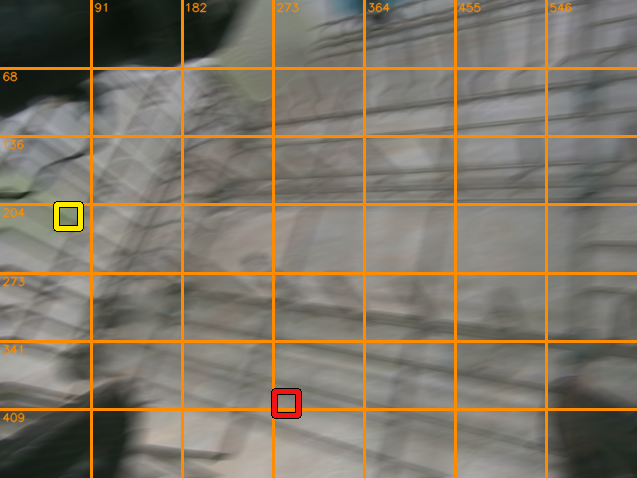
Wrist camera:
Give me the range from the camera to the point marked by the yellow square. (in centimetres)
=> ~61.7 centimeters.
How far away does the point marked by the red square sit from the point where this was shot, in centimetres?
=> ~31.4 centimeters.
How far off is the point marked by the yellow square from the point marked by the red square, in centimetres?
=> ~47.6 centimeters.
